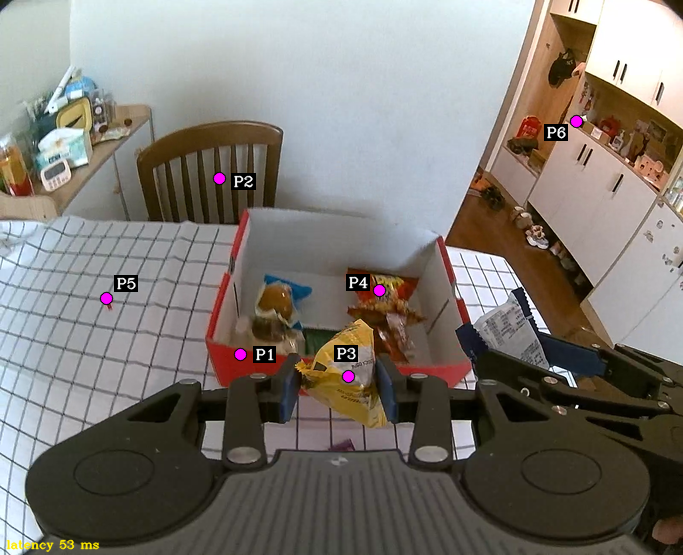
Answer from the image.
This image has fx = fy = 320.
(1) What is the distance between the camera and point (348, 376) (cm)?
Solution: about 12.3 cm
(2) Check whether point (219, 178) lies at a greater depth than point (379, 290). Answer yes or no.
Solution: yes
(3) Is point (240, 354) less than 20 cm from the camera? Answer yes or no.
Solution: no
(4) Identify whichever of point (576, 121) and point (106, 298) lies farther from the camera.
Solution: point (576, 121)
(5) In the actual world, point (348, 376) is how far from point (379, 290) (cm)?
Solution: about 31.0 cm
